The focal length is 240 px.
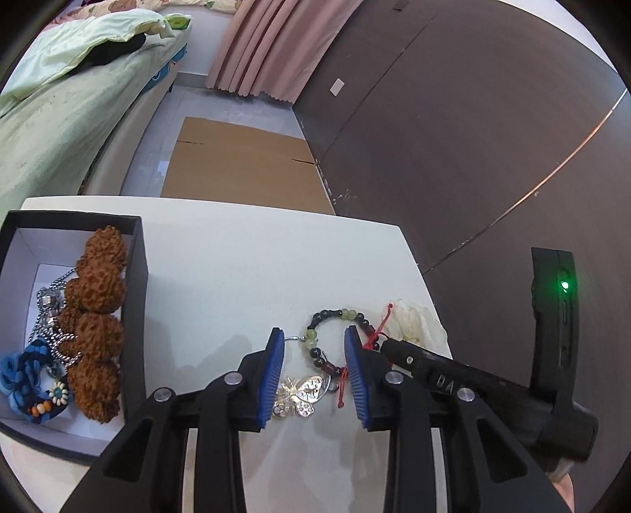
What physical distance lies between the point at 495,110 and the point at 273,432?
79.6 cm

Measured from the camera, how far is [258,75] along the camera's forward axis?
1.070 m

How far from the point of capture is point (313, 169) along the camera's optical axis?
112.7 cm

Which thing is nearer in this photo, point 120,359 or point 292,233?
point 120,359

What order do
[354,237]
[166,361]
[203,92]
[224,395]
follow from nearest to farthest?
1. [224,395]
2. [166,361]
3. [354,237]
4. [203,92]

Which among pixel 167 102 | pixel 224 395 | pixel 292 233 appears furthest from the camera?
pixel 167 102

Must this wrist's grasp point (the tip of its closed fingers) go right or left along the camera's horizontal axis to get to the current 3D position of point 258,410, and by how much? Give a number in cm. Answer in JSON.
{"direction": "left", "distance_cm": 1.7}

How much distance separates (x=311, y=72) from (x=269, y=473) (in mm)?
1707

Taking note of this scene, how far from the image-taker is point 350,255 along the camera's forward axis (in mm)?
245

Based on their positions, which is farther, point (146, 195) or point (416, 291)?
point (146, 195)

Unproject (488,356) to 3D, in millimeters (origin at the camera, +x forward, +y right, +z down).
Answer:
(469, 437, 216)

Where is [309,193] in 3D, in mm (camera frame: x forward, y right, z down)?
(1007, -26, -328)

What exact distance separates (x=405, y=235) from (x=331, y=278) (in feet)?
1.906

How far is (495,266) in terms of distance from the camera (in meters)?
0.472

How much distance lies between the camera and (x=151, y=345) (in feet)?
0.394

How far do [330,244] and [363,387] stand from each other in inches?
7.03

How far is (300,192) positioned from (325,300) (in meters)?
0.861

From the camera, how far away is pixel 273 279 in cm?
18.9

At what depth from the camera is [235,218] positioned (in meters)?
0.200

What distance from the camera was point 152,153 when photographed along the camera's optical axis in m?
0.713

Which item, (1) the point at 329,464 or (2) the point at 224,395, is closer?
(2) the point at 224,395

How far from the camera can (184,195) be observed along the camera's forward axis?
0.704 m

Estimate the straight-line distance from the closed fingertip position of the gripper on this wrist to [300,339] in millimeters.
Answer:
48

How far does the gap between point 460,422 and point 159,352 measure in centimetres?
15.5

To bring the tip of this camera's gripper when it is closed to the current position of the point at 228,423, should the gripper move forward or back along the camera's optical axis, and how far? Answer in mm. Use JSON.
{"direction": "back", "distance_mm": 78}

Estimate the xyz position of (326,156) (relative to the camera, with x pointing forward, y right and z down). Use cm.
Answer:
(108.1, 5.1, -55.0)

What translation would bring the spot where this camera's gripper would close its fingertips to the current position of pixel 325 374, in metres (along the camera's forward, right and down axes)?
(0.038, 0.007, 0.043)
